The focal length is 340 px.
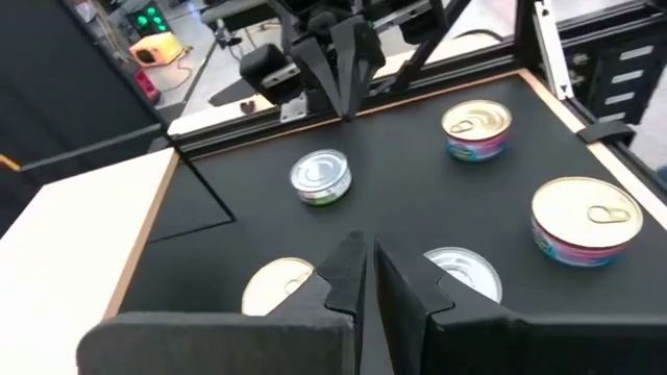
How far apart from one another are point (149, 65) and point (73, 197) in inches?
173.31

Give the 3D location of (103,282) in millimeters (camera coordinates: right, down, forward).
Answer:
(-204, 80, 293)

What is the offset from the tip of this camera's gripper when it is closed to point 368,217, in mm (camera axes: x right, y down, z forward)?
(34, 16, 352)

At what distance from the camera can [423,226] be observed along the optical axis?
427 mm

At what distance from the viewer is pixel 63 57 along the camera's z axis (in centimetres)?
152.6

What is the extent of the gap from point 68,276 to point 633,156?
0.638m

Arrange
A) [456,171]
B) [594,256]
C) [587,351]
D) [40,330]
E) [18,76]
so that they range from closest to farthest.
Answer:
[587,351] < [40,330] < [594,256] < [456,171] < [18,76]

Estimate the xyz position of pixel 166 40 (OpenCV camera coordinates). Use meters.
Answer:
(-2.047, -1.825, 4.024)

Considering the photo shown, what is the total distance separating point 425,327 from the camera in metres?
0.061

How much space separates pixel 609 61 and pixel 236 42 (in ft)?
3.126

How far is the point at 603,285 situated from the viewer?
0.321 metres

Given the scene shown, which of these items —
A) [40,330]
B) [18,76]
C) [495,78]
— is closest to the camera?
[40,330]

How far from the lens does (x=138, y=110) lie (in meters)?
1.844

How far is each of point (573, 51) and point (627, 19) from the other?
0.382ft

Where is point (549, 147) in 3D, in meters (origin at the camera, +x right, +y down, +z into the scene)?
(0.292, -0.061, 0.458)

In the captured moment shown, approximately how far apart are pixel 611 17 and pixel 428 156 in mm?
456

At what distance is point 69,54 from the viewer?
154.1 centimetres

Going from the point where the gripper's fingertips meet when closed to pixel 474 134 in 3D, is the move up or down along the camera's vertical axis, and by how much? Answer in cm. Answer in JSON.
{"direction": "up", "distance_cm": 9.6}

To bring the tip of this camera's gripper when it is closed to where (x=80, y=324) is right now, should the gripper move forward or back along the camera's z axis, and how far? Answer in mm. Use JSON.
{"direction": "forward", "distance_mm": 158}

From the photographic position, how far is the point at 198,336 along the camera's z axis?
35 mm

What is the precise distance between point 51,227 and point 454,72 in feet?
2.140

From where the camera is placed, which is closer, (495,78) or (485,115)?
(485,115)

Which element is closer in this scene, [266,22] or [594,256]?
[594,256]

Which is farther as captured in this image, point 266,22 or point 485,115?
point 266,22

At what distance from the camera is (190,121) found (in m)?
0.817

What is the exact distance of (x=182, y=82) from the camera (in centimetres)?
346.9

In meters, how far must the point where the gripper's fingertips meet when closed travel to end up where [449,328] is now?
0.058
